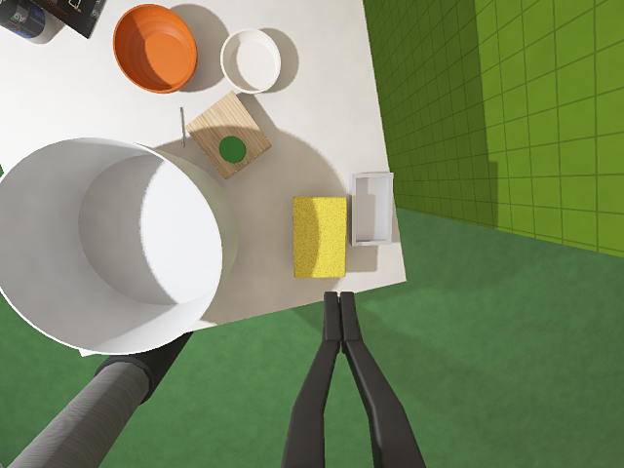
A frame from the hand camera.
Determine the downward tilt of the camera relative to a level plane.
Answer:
around 79°
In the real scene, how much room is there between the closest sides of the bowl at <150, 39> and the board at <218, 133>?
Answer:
around 35 millimeters
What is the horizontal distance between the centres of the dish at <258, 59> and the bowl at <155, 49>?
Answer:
around 112 millimeters
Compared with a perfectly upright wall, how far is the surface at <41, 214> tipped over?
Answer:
around 2°
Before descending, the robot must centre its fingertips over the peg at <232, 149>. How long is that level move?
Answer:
around 136 millimeters
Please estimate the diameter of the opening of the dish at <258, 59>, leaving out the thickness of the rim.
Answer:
around 71 millimeters
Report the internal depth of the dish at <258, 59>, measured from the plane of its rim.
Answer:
around 14 millimeters
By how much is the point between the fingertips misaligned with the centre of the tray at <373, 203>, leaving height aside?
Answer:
around 98 millimeters
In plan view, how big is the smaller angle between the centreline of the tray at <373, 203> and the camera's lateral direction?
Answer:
around 88°
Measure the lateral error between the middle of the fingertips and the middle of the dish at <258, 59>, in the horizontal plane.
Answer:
around 217 millimeters
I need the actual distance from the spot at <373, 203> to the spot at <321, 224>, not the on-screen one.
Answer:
around 94 millimeters
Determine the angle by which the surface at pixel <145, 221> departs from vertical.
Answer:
around 90°
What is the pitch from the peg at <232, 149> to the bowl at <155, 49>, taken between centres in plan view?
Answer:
around 142 millimeters
